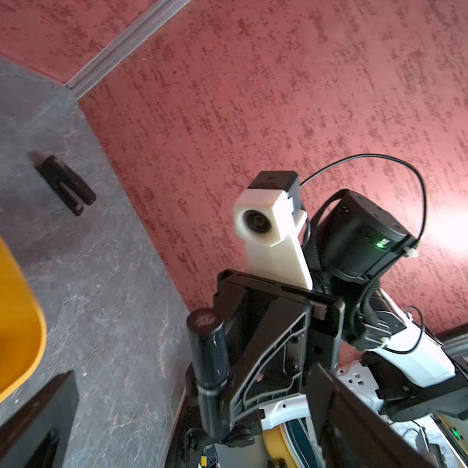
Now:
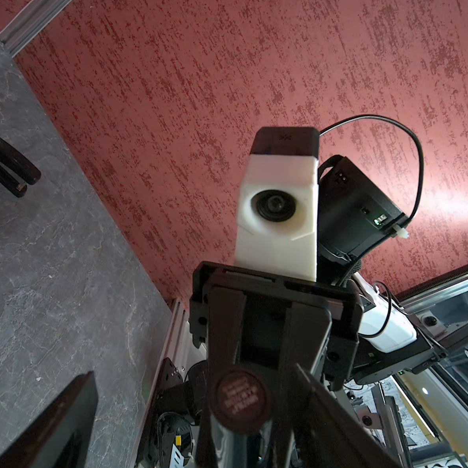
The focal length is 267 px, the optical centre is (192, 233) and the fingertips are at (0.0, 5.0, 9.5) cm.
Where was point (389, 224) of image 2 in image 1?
[397, 246]
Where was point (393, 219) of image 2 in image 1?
[398, 241]
